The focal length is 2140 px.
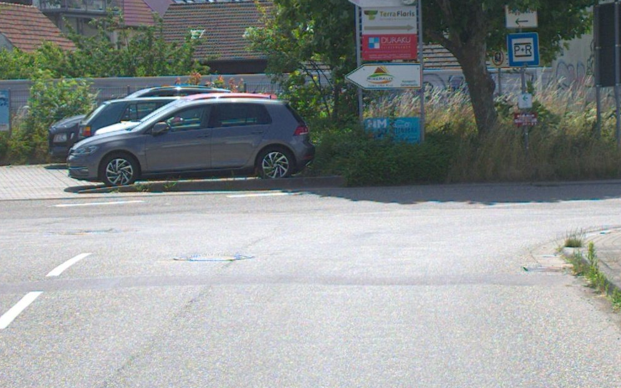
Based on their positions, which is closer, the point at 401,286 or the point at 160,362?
the point at 160,362

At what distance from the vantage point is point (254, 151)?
1428 inches

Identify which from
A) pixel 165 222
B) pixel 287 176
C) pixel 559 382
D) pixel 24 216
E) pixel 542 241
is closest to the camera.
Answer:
pixel 559 382

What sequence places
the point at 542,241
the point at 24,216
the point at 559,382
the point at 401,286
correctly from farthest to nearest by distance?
the point at 24,216, the point at 542,241, the point at 401,286, the point at 559,382

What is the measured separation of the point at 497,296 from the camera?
1699 cm

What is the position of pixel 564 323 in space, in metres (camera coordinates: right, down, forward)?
(1.79, 0.91, 15.01)

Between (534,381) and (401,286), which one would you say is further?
(401,286)

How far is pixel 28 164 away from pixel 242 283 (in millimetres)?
25805

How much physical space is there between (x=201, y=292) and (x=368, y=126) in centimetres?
2515

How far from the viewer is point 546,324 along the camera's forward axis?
589 inches

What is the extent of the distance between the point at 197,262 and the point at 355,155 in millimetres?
16909

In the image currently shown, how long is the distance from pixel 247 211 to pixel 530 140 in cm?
875

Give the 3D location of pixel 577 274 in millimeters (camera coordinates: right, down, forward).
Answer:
(2396, 720, 19153)

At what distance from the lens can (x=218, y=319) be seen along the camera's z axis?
15.1 metres

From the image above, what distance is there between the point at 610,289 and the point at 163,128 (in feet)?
62.9

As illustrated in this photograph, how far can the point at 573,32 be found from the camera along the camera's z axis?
40.9 m

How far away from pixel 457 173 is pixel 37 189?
7.15 meters

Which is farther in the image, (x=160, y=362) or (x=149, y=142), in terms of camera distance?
(x=149, y=142)

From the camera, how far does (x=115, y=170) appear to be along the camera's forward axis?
118 feet

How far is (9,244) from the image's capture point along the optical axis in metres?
24.5

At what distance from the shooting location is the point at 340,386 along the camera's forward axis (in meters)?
11.5

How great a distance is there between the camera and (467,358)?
12.8 metres

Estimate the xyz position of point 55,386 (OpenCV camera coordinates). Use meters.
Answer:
(-1.39, 1.04, 11.75)
